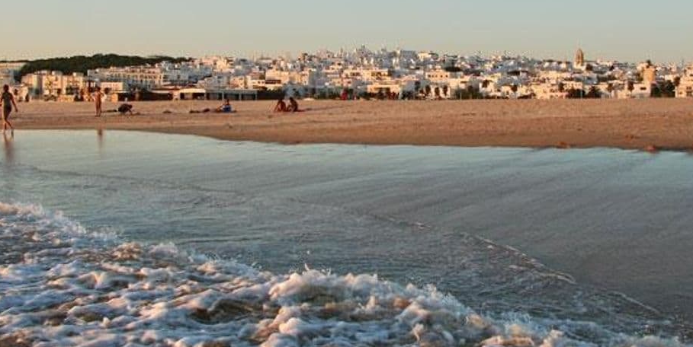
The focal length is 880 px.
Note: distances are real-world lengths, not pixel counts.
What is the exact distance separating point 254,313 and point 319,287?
0.53m

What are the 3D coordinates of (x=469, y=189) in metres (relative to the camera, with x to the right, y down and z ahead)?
(1.44, 0.18, 10.29)

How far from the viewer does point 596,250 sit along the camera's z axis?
21.1 feet

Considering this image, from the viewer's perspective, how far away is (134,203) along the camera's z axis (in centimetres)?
990

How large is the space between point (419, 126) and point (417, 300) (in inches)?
783

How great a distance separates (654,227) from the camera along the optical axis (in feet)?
24.2

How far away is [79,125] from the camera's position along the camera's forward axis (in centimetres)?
3463

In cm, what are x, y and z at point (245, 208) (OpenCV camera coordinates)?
(-105, 37, 921)

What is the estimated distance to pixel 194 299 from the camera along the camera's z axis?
17.4 ft

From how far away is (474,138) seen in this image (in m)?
19.4

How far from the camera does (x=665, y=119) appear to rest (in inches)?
971

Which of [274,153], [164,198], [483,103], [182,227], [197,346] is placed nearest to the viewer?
[197,346]

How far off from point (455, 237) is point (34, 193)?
6.16 m

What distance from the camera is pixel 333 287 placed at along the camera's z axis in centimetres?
536

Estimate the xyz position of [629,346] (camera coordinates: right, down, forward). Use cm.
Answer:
(134, 82, 412)

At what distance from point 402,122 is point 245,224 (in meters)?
21.0

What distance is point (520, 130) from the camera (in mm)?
21521

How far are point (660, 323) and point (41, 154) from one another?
53.8 feet

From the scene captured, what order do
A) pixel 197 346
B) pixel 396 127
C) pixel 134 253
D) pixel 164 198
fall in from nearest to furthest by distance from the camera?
pixel 197 346 → pixel 134 253 → pixel 164 198 → pixel 396 127

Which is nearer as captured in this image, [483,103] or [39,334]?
[39,334]

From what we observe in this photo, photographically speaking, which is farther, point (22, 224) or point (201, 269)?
point (22, 224)

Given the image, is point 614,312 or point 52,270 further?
point 52,270

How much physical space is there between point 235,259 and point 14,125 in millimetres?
31953
